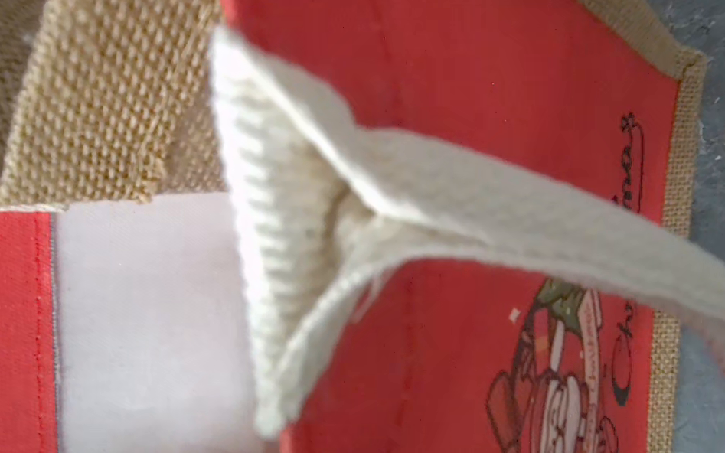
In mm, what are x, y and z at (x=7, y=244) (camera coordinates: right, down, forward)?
(-101, 6, 157)

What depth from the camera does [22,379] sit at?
163 millimetres

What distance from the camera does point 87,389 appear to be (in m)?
0.174

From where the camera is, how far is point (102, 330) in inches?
7.06

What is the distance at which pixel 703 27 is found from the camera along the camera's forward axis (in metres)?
0.256

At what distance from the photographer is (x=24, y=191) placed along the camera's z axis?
0.291 feet

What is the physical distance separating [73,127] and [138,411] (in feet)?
0.423

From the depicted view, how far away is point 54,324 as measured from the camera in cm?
17.0

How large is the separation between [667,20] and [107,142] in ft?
0.923

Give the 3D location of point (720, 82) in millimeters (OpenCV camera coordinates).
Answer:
(180, -67, 250)

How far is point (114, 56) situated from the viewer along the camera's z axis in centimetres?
7.7

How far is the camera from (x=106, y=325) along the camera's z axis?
180mm

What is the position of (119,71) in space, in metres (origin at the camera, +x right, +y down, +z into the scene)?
(-0.034, -0.020, 0.078)

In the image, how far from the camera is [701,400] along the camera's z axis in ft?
0.799
